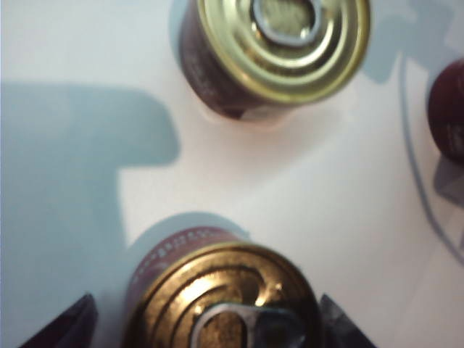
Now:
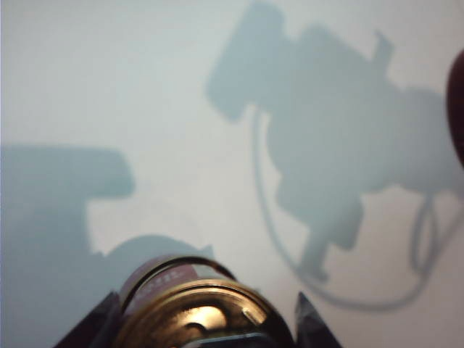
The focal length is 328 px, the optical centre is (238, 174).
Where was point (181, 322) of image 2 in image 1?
moved
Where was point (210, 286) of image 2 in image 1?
moved
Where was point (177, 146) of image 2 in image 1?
out of view
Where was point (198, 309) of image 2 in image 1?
moved
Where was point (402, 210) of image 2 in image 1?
out of view
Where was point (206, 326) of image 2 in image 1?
moved
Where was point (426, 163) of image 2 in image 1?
out of view
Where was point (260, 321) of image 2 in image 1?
moved
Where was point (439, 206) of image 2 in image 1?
out of view
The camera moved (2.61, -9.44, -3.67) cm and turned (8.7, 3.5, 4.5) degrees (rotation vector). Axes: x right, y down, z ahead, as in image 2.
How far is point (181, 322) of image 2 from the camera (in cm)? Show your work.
Match in image 1: it moved, so can't triangulate
Depth: about 8.9 cm
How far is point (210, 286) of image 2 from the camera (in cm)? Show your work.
Match in image 1: it moved, so can't triangulate
Depth: about 9.2 cm
